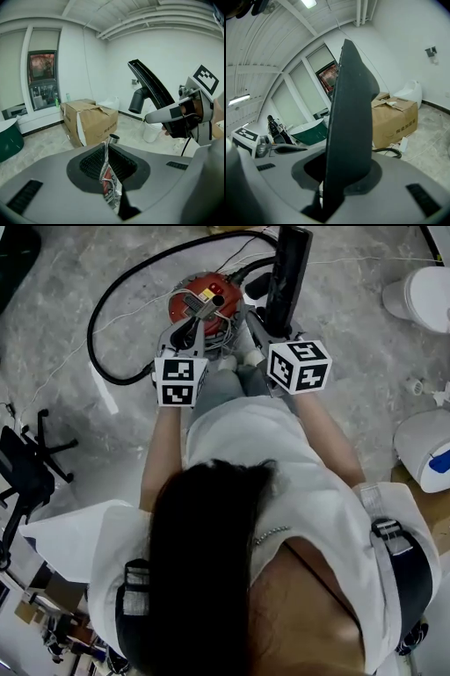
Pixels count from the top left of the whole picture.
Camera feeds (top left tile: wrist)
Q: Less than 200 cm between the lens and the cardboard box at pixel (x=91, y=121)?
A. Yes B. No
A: A. Yes
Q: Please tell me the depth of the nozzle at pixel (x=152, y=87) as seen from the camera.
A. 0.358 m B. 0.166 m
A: B. 0.166 m
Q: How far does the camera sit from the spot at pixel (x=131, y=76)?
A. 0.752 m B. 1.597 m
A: B. 1.597 m
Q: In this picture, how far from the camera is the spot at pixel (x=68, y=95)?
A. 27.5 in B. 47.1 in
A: B. 47.1 in
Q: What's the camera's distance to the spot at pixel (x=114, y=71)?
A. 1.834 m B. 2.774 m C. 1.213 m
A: A. 1.834 m
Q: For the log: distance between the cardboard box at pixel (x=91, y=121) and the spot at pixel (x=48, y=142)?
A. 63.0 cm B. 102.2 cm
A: B. 102.2 cm
